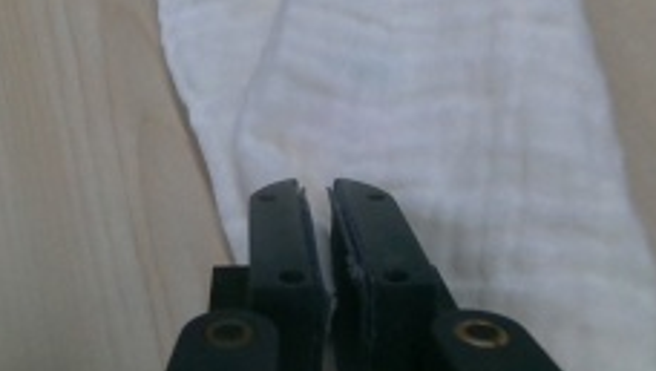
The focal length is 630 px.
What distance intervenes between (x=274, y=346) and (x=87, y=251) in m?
0.077

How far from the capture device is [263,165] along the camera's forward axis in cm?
11.7

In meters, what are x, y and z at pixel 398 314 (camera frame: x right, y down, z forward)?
(0.008, 0.015, 0.072)

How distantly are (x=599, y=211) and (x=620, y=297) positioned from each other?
1.9cm

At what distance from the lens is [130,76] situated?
147 millimetres

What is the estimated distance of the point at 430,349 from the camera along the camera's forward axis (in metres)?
0.069

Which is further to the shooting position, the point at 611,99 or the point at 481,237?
the point at 611,99

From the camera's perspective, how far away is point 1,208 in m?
0.134

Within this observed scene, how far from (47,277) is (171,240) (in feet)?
0.090

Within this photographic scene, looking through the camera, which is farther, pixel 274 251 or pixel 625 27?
pixel 625 27

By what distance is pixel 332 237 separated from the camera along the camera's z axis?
9.4 centimetres

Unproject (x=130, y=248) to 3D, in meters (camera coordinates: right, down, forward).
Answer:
(-0.041, 0.013, 0.126)

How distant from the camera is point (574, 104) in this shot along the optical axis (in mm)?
129

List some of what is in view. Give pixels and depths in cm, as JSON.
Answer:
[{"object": "cloth", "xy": [401, 24], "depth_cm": 14.4}]

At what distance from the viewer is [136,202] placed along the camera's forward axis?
0.131 m

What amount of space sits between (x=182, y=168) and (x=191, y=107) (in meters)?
0.015

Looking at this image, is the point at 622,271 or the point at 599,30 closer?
the point at 622,271

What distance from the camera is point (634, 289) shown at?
0.109m
